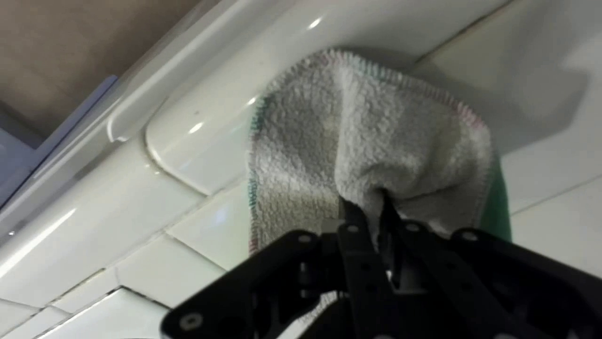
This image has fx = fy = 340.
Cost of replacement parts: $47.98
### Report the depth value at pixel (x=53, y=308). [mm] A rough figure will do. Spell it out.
Two hundred twenty-five millimetres

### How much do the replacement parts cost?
$47.98

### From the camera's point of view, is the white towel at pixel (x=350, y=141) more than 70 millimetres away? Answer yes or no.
Yes

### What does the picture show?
A black robot gripper pinches a greyish-white cloth with colored edge stitching against a surface of glossy white tiles.

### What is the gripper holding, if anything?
It is holding a greyish-white cloth.

